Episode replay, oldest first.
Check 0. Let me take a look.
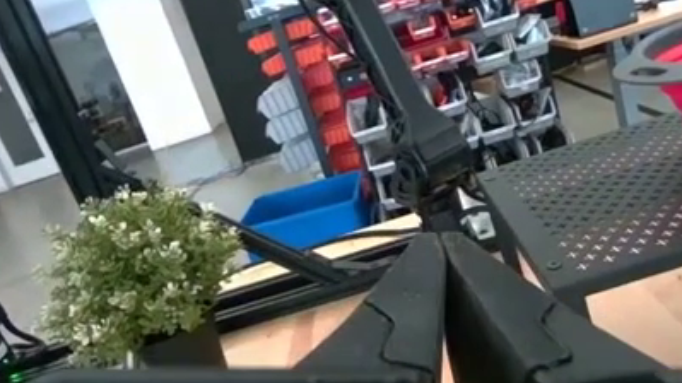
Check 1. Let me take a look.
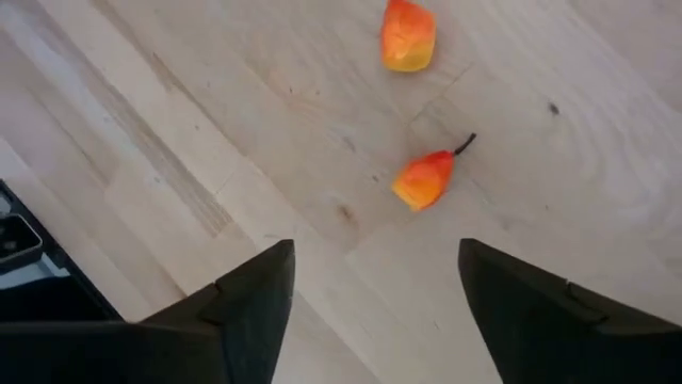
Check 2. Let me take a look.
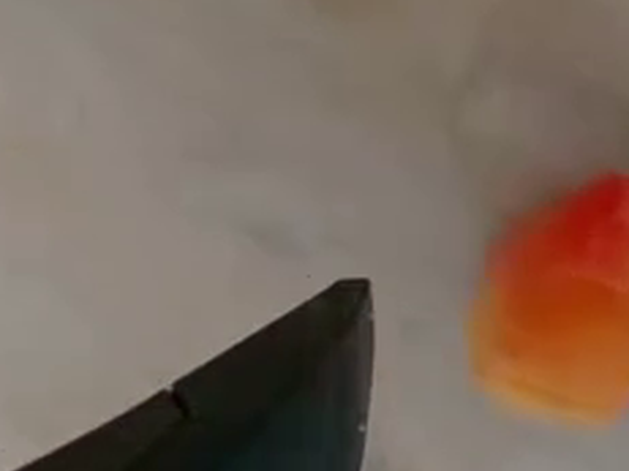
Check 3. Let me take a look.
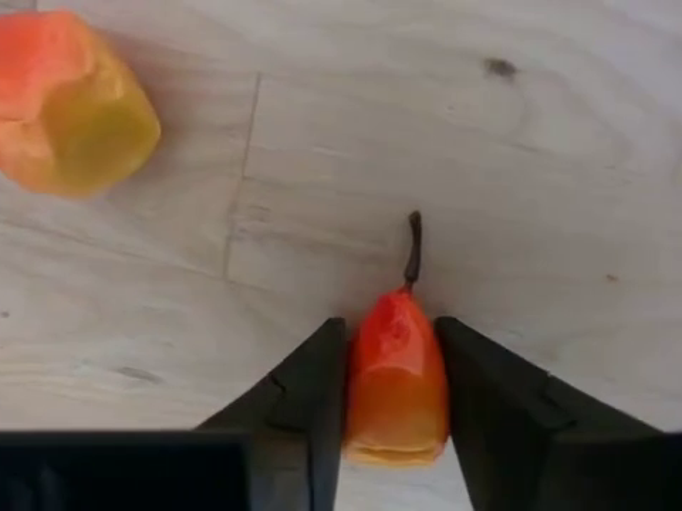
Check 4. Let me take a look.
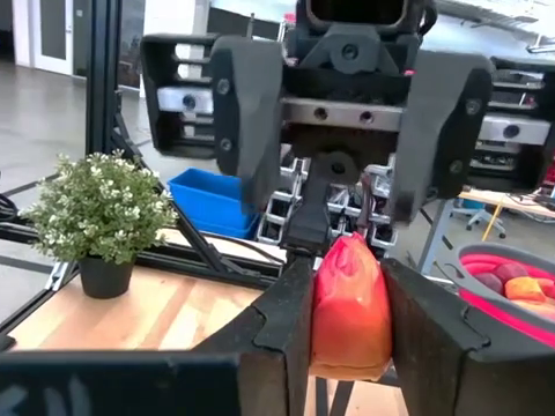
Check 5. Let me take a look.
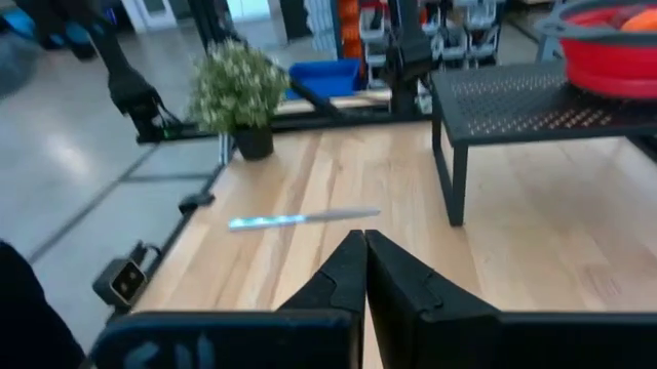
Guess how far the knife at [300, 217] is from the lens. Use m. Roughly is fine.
0.5 m
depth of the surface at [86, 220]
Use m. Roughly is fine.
2.1 m
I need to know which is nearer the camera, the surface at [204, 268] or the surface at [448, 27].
the surface at [204, 268]
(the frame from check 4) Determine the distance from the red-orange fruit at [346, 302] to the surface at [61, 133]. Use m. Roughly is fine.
4.6 m
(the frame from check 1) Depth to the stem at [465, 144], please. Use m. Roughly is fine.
0.2 m
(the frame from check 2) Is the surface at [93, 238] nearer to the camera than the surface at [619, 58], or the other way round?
the surface at [619, 58]
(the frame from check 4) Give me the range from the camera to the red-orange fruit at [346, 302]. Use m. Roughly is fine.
0.1 m
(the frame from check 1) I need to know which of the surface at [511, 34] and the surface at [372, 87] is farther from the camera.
the surface at [372, 87]
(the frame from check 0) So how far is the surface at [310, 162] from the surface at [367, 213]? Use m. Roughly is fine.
0.6 m
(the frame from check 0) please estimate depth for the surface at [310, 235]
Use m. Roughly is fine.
2.3 m
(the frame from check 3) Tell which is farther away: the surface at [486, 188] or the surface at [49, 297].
the surface at [49, 297]
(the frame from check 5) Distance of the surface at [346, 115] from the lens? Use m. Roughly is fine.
0.7 m
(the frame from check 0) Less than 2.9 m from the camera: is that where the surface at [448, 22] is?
yes
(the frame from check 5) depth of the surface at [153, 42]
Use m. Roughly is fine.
5.1 m
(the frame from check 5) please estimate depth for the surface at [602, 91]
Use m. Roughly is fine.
0.4 m
